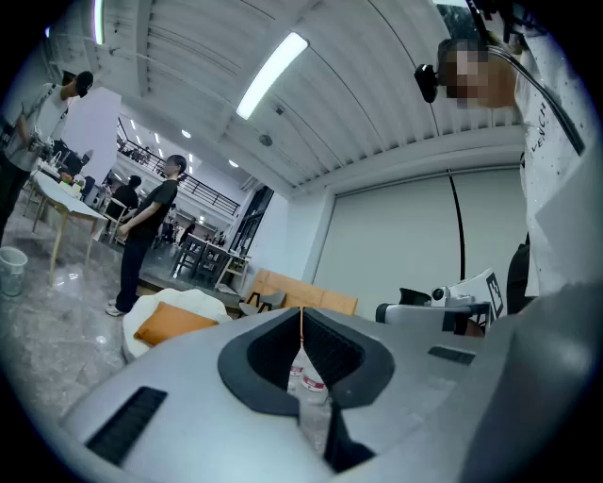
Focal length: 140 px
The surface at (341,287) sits 5.5 feet from the camera.
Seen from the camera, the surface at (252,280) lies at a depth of 8.9 feet.
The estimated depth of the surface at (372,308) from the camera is 4.3 feet.
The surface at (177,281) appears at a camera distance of 6.0 feet.
